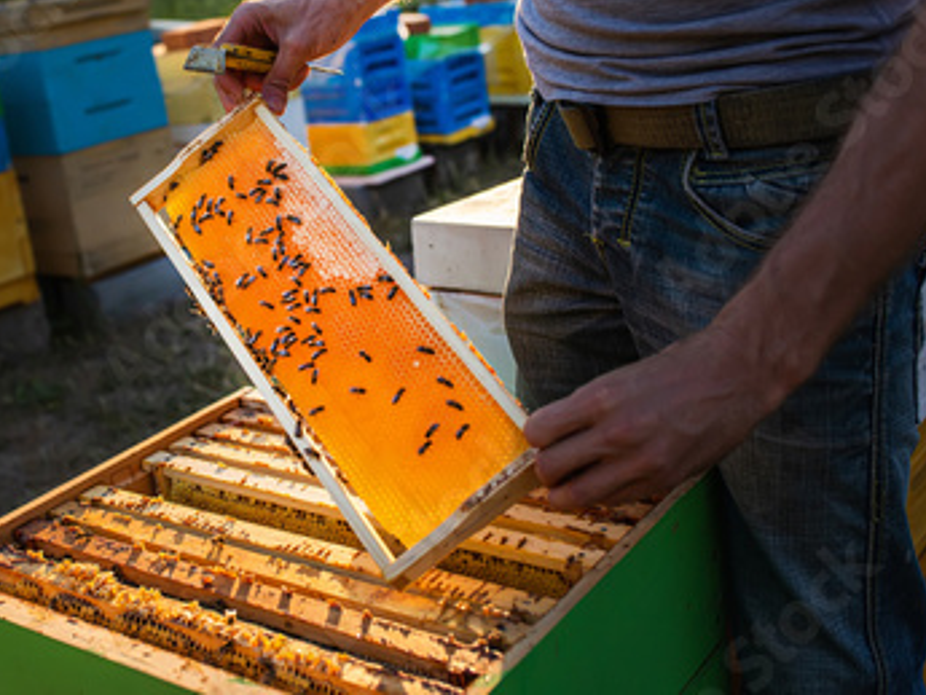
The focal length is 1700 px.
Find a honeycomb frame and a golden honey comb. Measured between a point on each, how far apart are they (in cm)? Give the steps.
Honeycomb frame: pixel (283, 406), depth ≈ 138.7 cm
Golden honey comb: pixel (336, 326), depth ≈ 145.7 cm
Difference in the image plane ≈ 7.7 cm
Depth difference = 145.7 - 138.7 = 7.0 cm
Straight-line distance = √(difference in the image plane² + depth difference²) = √(7.7² + 7.0²) = 10.4 cm
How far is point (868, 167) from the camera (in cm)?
120.0
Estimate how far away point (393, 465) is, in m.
1.368
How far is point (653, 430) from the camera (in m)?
1.220
